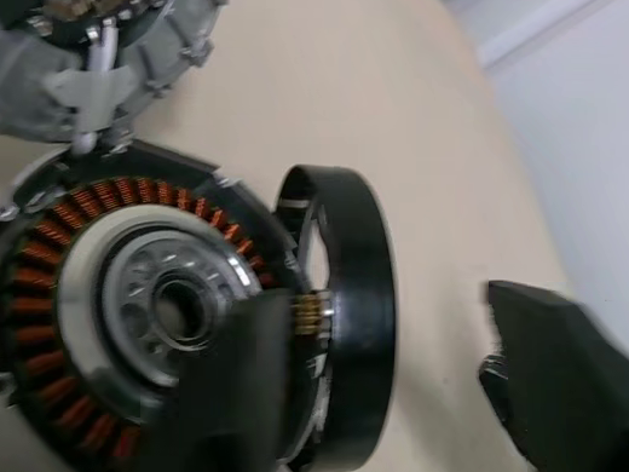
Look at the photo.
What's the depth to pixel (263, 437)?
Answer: 7.5 cm.
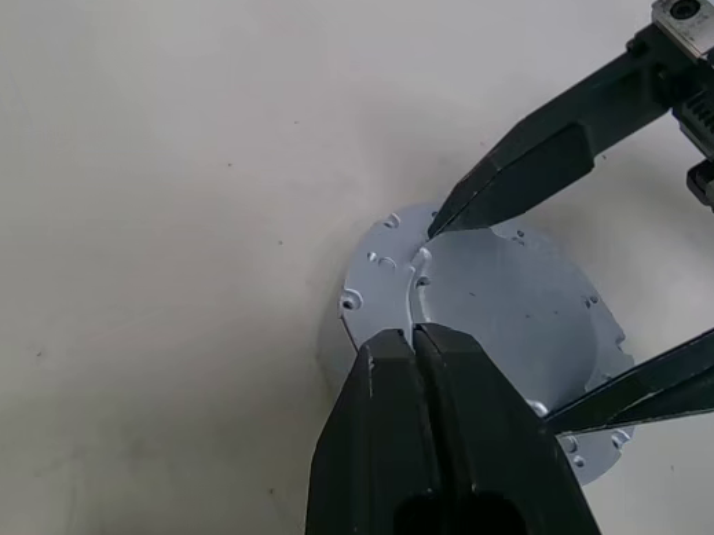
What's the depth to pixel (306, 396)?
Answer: 15.5 cm.
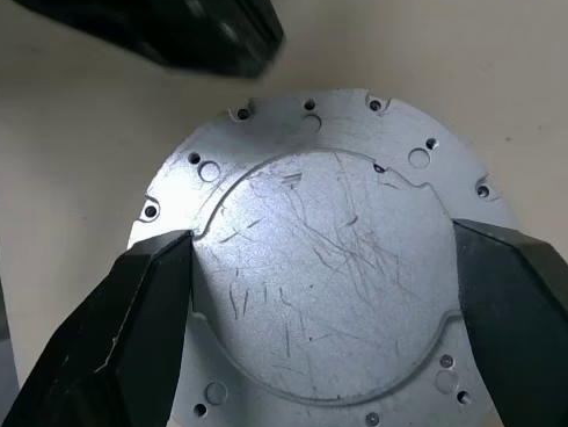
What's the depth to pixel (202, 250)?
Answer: 9.9 cm.
